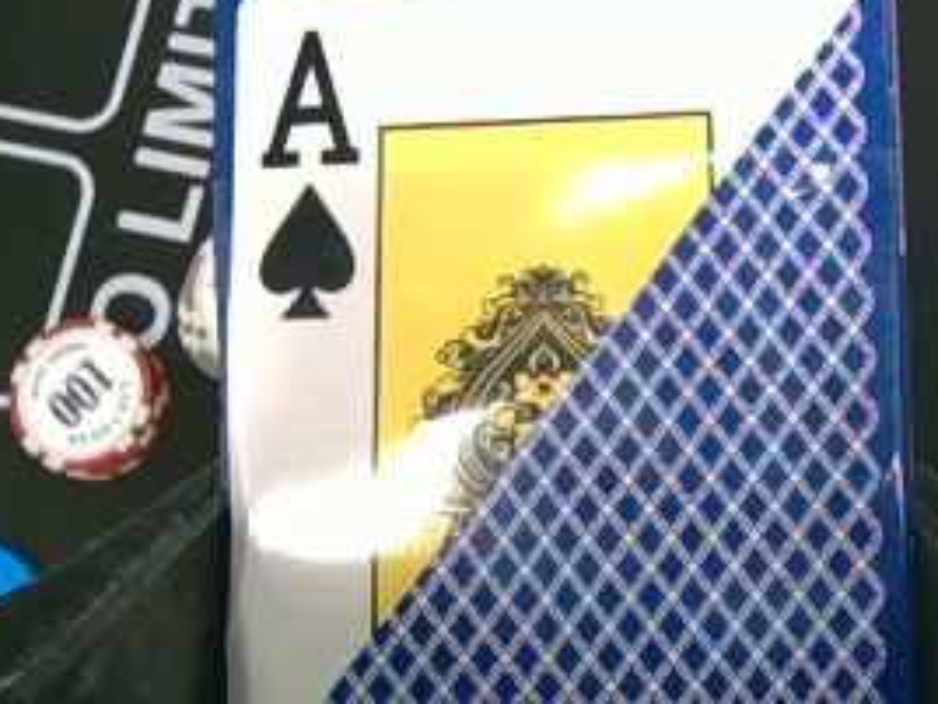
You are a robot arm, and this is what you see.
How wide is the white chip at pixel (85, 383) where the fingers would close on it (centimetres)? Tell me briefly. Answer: I'd estimate 4.1 cm.
